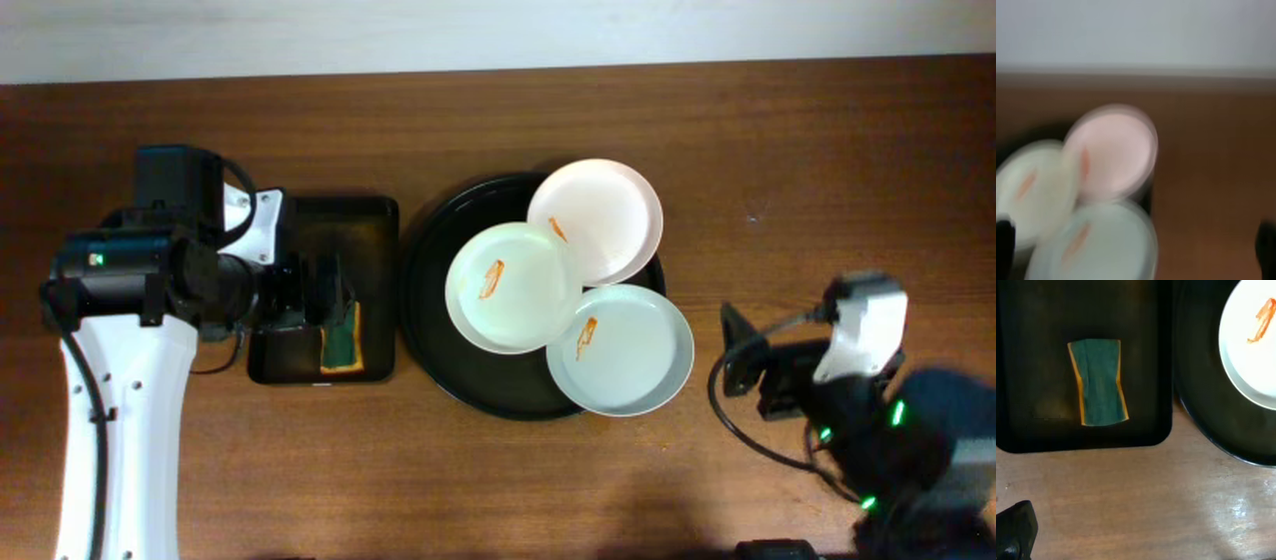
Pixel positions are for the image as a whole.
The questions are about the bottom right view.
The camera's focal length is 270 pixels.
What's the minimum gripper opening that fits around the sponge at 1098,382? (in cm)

~4.5 cm.

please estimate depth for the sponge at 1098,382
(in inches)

~11.1 in.

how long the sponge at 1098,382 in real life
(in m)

~0.091 m.

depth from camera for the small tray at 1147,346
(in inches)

~12.5 in.

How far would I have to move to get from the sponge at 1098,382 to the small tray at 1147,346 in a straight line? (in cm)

~7.7 cm.

